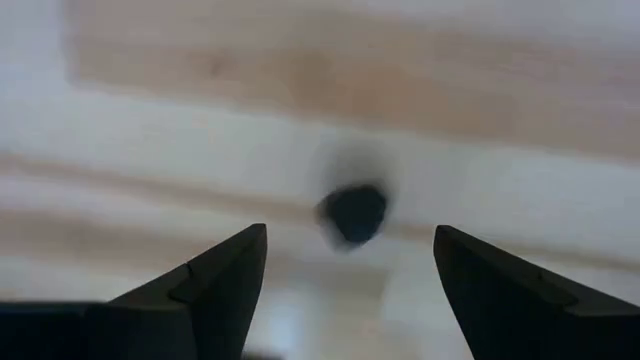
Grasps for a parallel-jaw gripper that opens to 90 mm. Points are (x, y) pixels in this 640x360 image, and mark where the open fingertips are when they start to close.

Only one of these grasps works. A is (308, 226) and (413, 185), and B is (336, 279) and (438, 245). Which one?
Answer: A

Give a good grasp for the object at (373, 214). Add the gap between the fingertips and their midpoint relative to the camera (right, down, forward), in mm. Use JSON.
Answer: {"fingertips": [[349, 248], [360, 159]], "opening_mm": 39, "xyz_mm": [13, 10, 128]}

